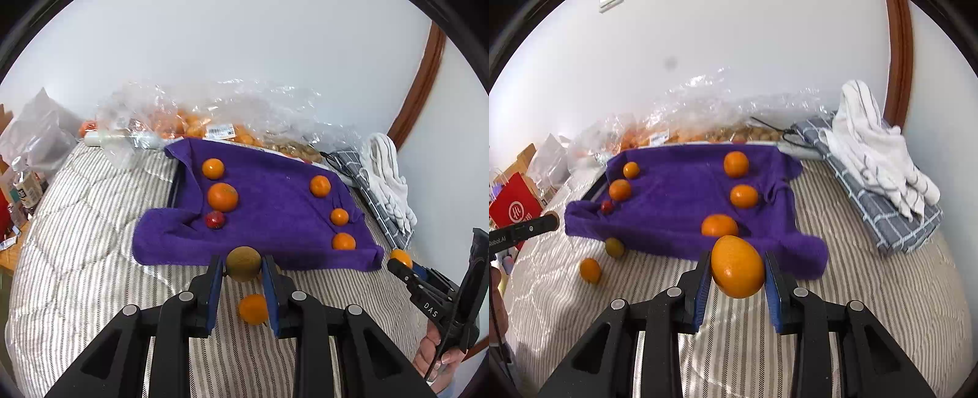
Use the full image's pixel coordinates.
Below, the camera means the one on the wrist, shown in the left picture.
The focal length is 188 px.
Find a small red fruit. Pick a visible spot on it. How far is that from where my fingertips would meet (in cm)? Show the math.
Where the fingertips would meet: at (241, 261), depth ≈ 13.1 cm
Small red fruit: at (215, 219), depth ≈ 22.4 cm
Forward = object depth - fingertip depth = 22.4 - 13.1 = 9.3 cm
Right of the fingertips ≈ -3.1 cm
Down from the fingertips ≈ -2.6 cm
Straight-line distance = √(forward² + right² + down²) = √(9.3² + (-3.1)² + (-2.6)²) = 10.1 cm
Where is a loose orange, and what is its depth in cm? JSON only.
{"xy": [253, 308], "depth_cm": 16.5}
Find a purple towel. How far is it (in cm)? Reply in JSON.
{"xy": [275, 214], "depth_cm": 28.4}
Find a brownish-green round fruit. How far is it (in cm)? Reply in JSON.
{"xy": [243, 263], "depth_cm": 11.2}
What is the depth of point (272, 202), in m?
0.300
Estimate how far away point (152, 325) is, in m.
0.062
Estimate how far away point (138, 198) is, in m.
0.236
